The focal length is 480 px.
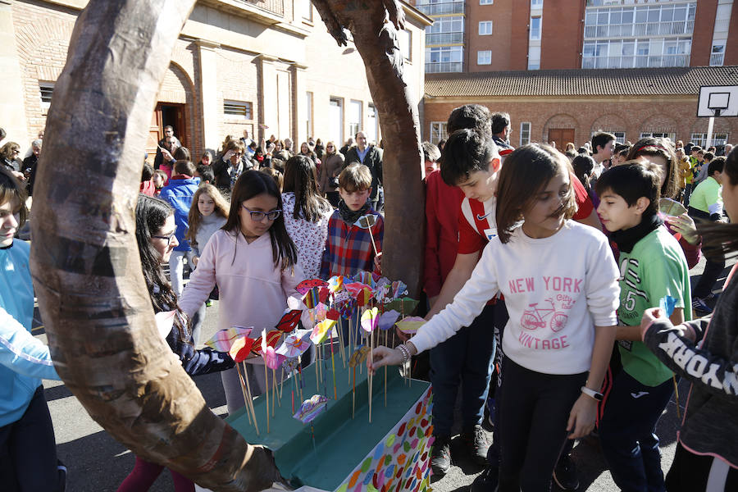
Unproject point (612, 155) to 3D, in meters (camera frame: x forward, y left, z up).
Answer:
(7.54, -3.85, 1.43)

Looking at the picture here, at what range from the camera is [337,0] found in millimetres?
1598

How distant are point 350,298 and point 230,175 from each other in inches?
206

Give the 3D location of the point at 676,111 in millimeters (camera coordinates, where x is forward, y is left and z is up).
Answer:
(26406, -17014, 7428)

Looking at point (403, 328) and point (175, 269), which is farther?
point (175, 269)

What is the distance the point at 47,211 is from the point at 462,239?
193cm

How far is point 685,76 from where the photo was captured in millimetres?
27609

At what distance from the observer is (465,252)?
7.79ft

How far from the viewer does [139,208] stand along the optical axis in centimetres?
207

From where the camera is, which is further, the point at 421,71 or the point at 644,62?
the point at 644,62

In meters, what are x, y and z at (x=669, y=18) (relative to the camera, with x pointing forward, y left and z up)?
(33.66, -21.22, 16.07)

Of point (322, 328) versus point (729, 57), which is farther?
point (729, 57)

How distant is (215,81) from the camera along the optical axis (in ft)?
42.3

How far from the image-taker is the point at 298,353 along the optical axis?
1.58 metres

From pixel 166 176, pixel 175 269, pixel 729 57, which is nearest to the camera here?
pixel 175 269

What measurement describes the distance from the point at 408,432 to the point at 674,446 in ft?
7.01

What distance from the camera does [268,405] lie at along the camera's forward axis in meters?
1.66

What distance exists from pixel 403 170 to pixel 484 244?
0.60 meters

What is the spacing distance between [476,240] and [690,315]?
3.21 ft

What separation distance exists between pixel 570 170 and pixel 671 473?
113cm

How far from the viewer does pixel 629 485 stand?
215 centimetres

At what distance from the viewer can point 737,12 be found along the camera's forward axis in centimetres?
3092

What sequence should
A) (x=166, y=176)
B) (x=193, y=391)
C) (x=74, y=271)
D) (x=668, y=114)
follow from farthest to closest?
(x=668, y=114) → (x=166, y=176) → (x=193, y=391) → (x=74, y=271)
